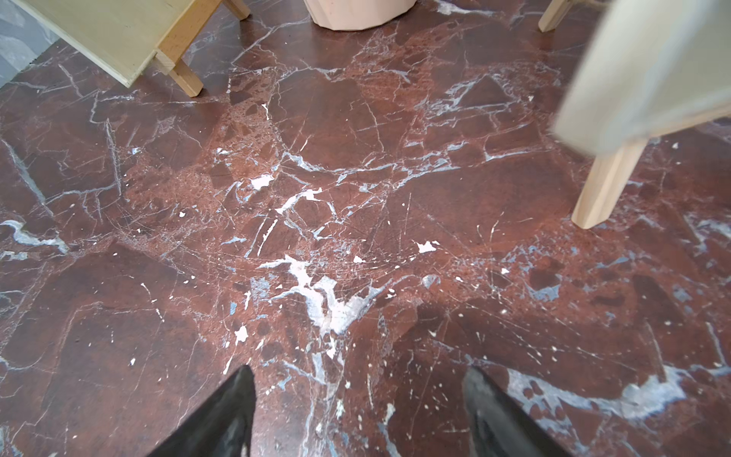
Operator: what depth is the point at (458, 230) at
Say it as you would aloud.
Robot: nineteen centimetres
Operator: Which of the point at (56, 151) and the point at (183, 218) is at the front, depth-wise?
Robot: the point at (183, 218)
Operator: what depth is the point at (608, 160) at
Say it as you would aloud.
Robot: thirteen centimetres
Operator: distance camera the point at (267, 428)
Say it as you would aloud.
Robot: fifteen centimetres
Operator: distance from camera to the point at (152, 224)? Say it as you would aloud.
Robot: twenty-four centimetres
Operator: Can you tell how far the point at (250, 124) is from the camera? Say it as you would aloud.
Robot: twenty-eight centimetres
